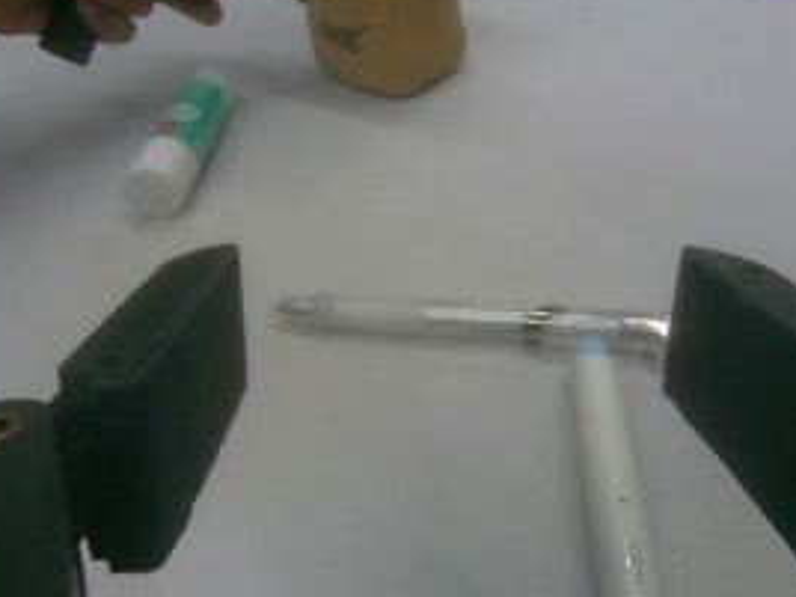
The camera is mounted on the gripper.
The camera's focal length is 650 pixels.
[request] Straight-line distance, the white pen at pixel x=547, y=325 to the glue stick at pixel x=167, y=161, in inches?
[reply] About 6.6 inches apart.
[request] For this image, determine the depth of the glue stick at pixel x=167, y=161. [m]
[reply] About 0.268 meters.
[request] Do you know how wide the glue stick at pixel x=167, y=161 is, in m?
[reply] Just about 0.024 meters.
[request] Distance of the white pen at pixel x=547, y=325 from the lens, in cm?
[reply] 20.4 centimeters.
